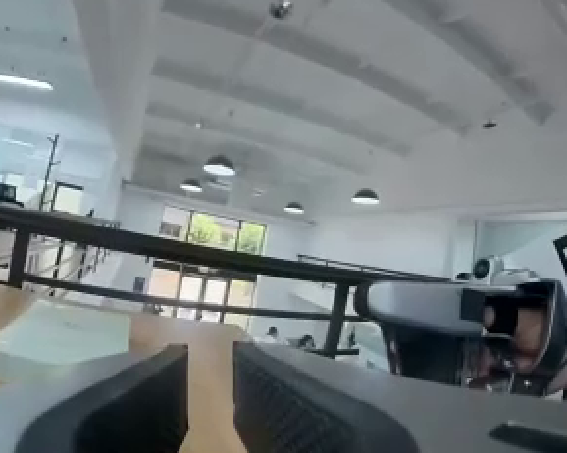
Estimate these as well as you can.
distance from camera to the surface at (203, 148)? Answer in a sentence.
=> It's about 20.6 feet away.
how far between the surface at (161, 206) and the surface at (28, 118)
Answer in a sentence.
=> I'd say 10.9 feet.
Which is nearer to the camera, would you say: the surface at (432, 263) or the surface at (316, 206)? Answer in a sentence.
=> The nearer one is the surface at (432, 263).
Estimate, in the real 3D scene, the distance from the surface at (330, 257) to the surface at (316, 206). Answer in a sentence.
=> They're about 4.6 feet apart.
